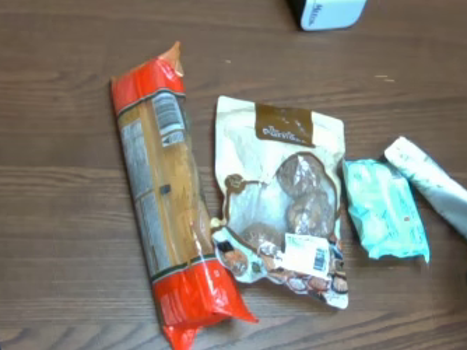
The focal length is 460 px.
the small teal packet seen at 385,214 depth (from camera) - 48cm.
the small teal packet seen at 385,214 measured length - 11cm.
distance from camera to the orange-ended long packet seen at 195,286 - 39cm.
